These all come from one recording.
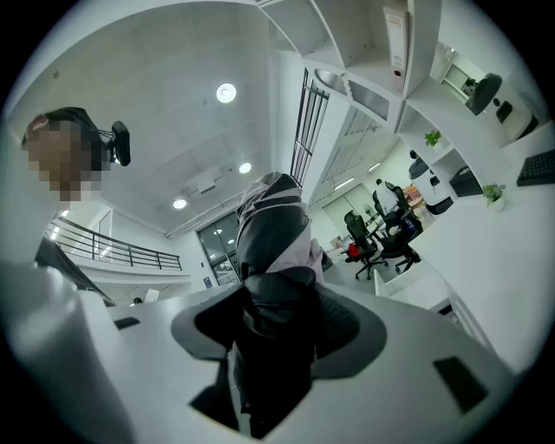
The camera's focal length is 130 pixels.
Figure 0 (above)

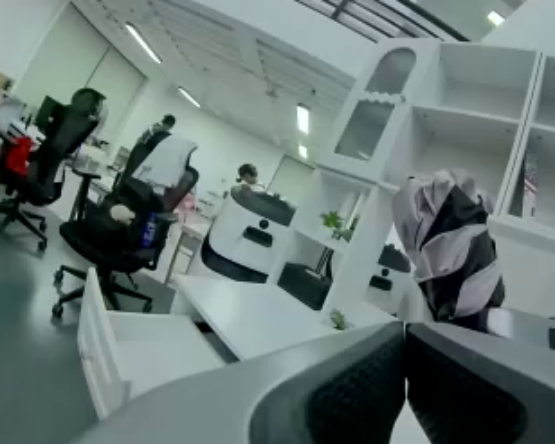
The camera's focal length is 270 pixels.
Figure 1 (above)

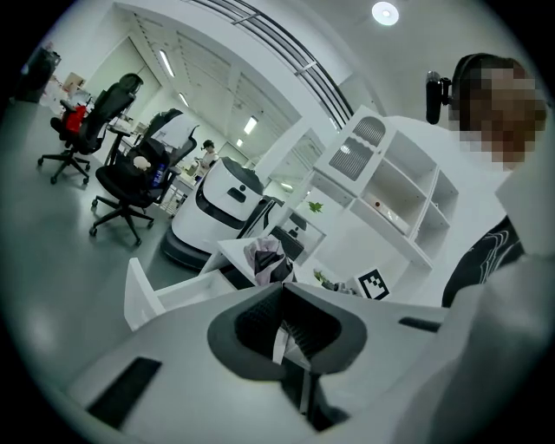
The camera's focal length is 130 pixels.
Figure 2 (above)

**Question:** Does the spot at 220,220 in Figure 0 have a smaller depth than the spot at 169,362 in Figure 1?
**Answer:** no

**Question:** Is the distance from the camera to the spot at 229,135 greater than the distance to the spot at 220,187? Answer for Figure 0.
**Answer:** no

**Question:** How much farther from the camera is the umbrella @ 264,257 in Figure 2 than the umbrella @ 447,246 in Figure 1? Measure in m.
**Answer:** 0.04

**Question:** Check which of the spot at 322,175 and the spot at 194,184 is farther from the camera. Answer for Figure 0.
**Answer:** spot at 194,184

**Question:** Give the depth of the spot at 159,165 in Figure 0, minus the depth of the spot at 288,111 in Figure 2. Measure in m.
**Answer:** 1.36

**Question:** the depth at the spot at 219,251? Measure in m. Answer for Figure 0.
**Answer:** 5.43

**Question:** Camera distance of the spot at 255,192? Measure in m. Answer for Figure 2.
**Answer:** 1.12

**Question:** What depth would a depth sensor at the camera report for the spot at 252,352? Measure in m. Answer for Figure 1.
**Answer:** 0.60

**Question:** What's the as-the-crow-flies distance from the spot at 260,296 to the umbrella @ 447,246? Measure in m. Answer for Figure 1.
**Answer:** 0.82

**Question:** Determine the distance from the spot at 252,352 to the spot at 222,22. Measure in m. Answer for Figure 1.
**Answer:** 3.45

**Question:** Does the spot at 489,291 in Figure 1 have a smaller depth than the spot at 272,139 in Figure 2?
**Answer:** yes

